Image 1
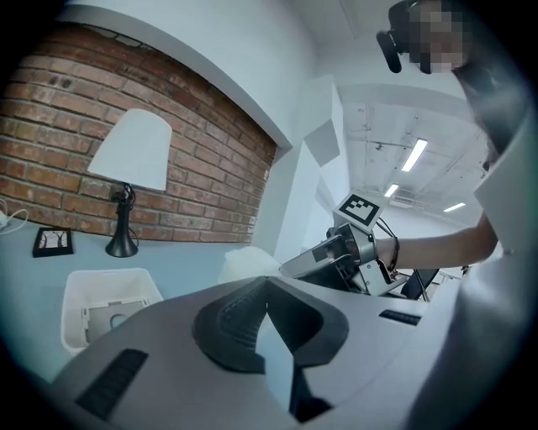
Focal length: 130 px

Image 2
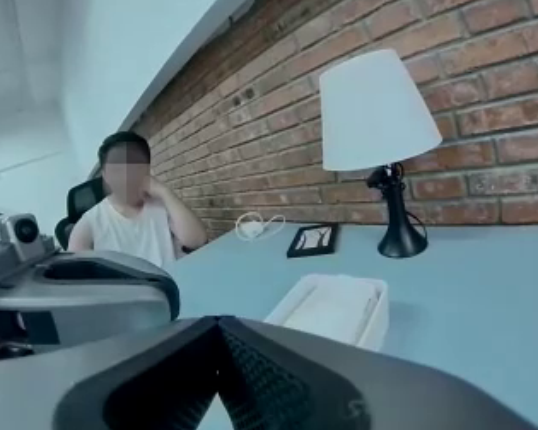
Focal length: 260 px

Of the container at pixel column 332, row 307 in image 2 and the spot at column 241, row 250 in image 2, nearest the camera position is the container at pixel column 332, row 307 in image 2.
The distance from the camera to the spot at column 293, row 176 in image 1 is 72.0 cm.
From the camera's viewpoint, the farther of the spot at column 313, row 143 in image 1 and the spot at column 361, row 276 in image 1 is the spot at column 313, row 143 in image 1.
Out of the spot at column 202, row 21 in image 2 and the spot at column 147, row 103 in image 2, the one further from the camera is the spot at column 147, row 103 in image 2.
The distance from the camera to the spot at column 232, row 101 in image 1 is 49.3 cm.
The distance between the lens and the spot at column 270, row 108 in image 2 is 74.1 cm.
